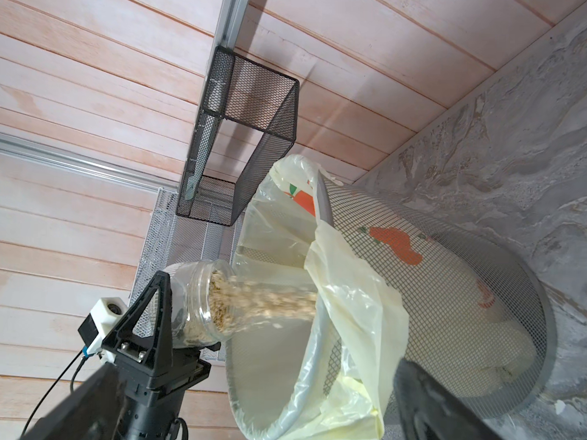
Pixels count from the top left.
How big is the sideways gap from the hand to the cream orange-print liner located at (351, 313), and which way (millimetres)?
52 mm to the right
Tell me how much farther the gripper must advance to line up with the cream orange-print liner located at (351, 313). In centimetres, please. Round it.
approximately 6 cm
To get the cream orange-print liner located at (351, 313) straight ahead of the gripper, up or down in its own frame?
down
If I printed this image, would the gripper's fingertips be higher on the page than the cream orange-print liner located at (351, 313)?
no
